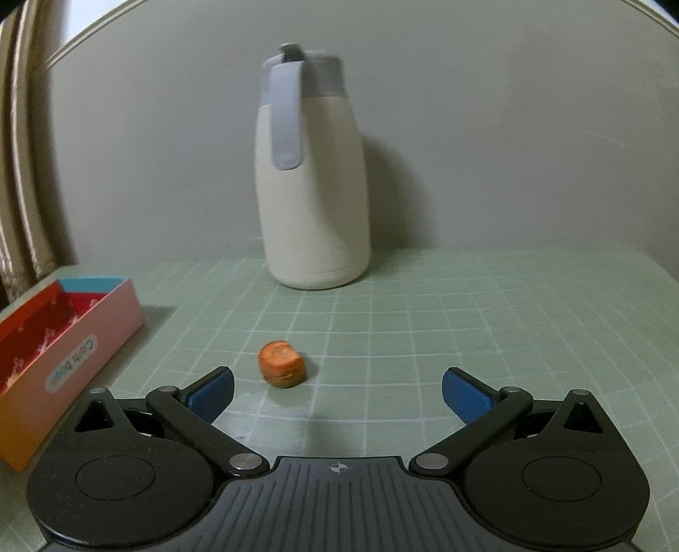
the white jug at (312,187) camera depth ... 0.300 m
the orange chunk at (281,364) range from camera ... 0.220 m
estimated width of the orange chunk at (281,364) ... 0.034 m
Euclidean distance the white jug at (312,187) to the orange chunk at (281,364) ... 0.175 m
